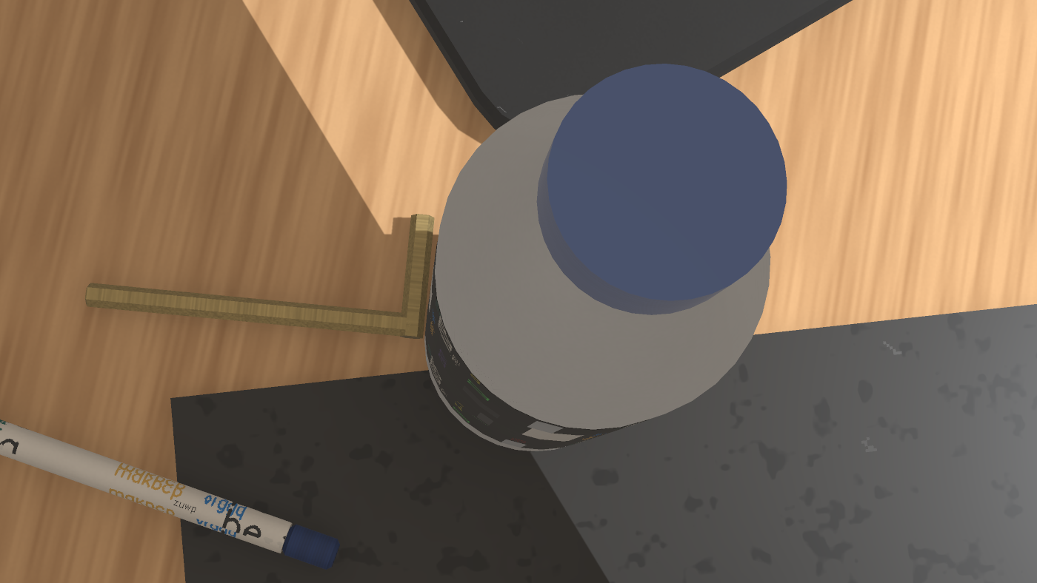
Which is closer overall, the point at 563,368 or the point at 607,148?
the point at 607,148

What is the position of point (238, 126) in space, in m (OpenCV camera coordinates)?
(-0.070, -0.041, 0.346)

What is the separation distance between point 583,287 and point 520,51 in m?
0.18

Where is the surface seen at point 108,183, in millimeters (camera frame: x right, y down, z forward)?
(-101, -27, 341)

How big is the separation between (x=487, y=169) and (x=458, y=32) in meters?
0.14

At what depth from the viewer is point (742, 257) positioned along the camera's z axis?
6.70 inches

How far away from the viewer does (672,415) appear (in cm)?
34.2

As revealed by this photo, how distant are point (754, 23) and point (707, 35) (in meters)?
0.01

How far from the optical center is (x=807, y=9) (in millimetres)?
353

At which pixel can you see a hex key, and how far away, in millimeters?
(291, 311), 335 millimeters

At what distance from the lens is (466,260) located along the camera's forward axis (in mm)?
211

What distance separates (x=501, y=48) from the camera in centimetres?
34.5

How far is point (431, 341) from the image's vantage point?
0.29 meters

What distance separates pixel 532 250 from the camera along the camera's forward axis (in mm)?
192

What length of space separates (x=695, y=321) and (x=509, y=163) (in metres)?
0.04

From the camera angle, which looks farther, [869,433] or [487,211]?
[869,433]

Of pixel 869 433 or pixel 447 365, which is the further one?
pixel 869 433

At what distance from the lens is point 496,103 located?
342 millimetres
